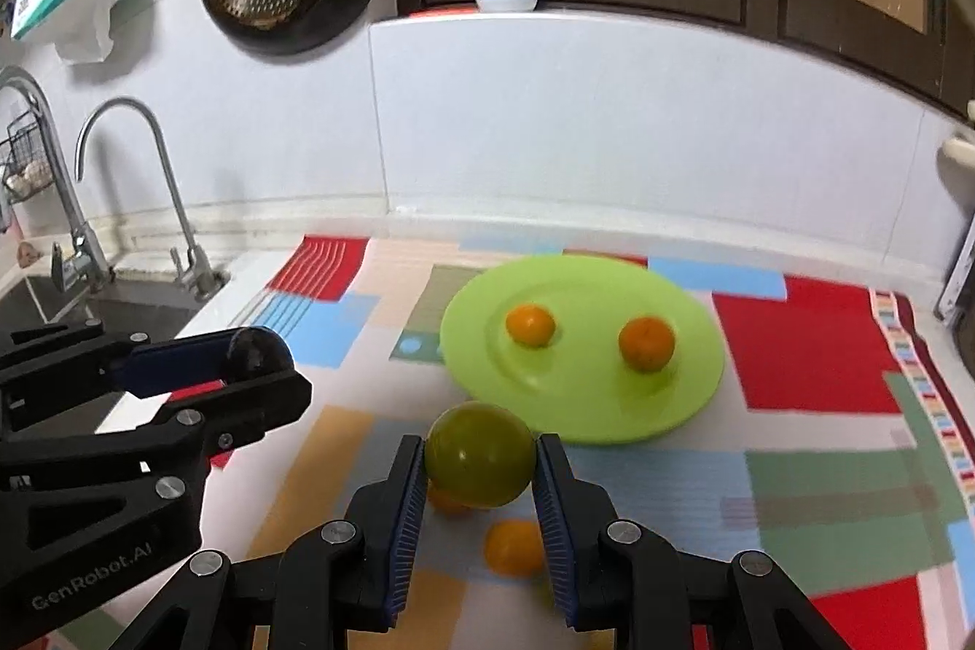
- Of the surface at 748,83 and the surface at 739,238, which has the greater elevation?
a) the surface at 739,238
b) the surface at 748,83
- b
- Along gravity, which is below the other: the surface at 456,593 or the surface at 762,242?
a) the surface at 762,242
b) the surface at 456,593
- b
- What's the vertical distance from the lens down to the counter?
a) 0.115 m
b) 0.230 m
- b
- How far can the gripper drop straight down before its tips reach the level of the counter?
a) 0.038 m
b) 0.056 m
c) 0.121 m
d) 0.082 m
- c
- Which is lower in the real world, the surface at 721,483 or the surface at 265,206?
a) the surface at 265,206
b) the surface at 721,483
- b
